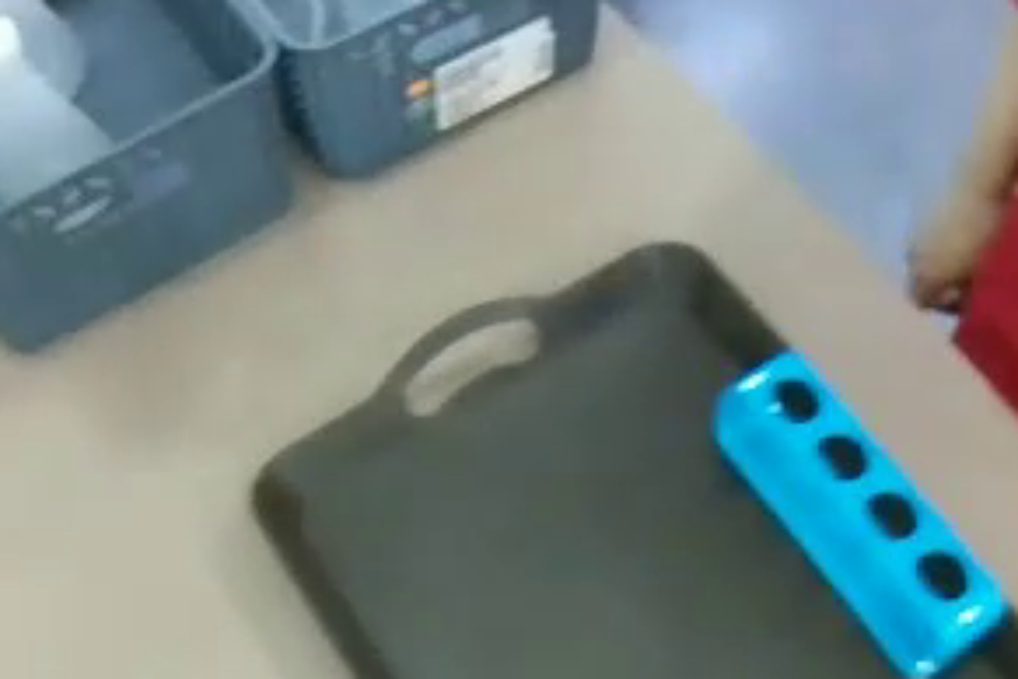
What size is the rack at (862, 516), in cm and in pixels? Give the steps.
True size ≈ 17.4 cm
Edges: (741, 379), (970, 654)
Size in pixels = √((970 − 741)² + (654 − 379)²) = 358 px
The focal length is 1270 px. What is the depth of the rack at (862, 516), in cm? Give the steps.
Distance = focal length × true size ÷ size in pixels = 1270 × 17.4 ÷ 358 = 61.7 cm
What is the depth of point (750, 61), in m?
2.021
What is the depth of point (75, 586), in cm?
66.5
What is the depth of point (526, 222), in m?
0.748
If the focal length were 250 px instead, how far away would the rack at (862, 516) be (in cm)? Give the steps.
Distance = focal length × true size ÷ size in pixels = 250 × 17.4 ÷ 358 = 12.2 cm
